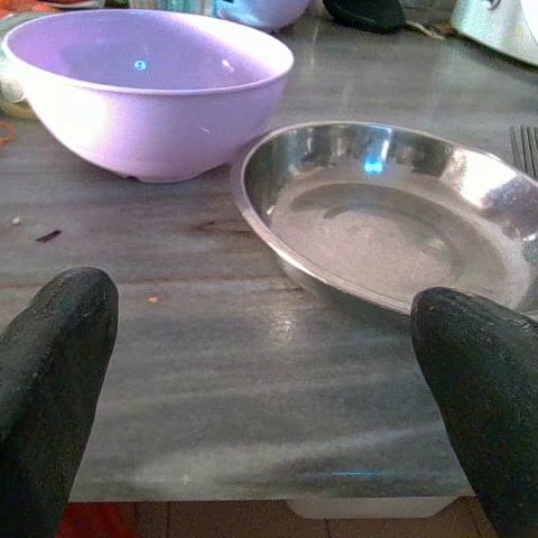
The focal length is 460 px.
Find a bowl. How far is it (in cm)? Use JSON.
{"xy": [156, 95], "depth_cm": 17.3}
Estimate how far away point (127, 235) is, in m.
0.200
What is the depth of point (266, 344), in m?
0.160
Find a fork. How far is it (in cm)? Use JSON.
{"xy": [527, 148], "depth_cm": 30.8}
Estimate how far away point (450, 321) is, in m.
0.086
